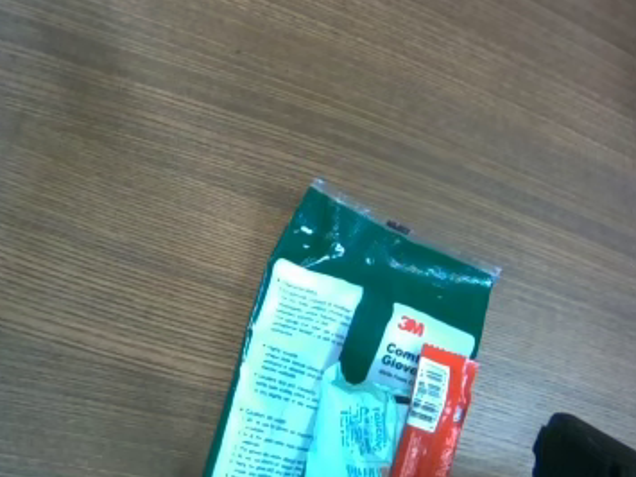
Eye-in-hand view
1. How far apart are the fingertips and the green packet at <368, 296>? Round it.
about 9 inches
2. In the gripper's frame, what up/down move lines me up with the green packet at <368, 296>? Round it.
down by 4 inches
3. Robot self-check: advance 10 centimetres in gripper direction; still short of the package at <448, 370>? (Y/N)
Y
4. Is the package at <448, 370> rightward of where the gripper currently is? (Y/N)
Y
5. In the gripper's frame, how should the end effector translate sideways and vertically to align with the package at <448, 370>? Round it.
right by 5 inches, down by 5 inches
